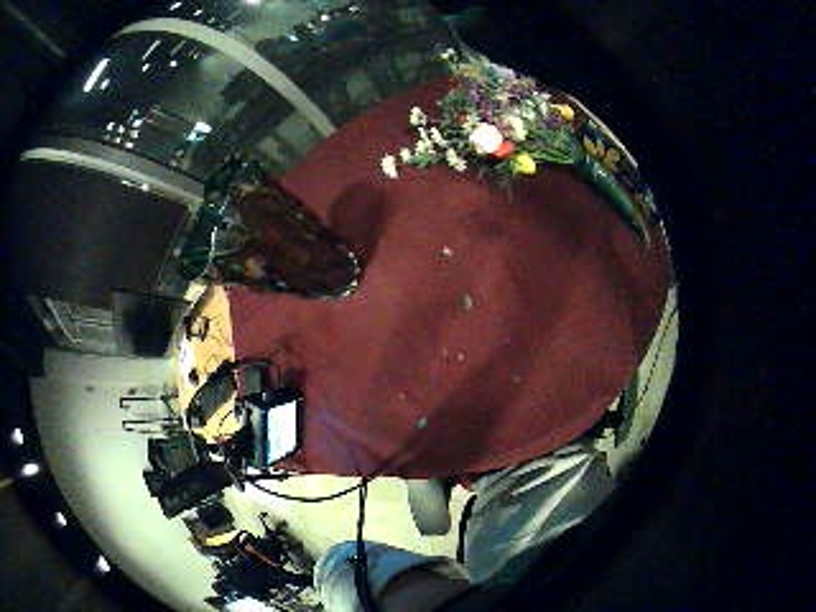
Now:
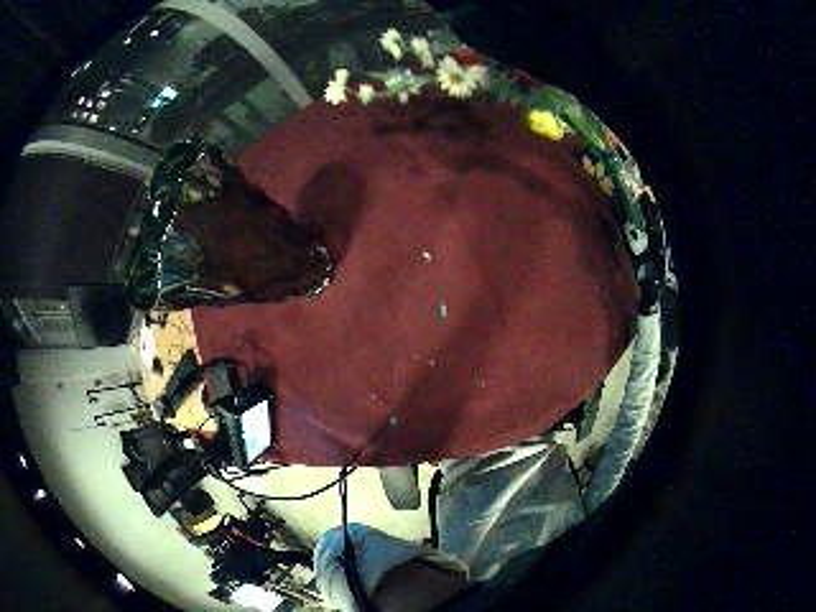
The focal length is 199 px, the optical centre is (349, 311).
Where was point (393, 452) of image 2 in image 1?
[421, 460]
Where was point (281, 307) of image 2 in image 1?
[314, 307]
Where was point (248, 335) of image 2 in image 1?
[282, 339]
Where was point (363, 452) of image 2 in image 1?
[389, 460]
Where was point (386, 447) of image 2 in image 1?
[413, 453]
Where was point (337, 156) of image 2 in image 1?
[363, 177]
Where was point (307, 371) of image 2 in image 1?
[336, 373]
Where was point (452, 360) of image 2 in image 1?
[481, 357]
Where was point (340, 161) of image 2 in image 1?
[365, 181]
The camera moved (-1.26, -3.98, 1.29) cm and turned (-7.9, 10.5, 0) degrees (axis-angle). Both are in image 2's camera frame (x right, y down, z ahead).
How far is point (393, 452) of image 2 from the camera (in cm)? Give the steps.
In image 1: (421, 460)
Lens distortion: too large to triangulate
Depth ≈ 27.1 cm
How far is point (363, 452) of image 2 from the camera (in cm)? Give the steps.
In image 1: (389, 460)
Lens distortion: too large to triangulate
Depth ≈ 28.8 cm
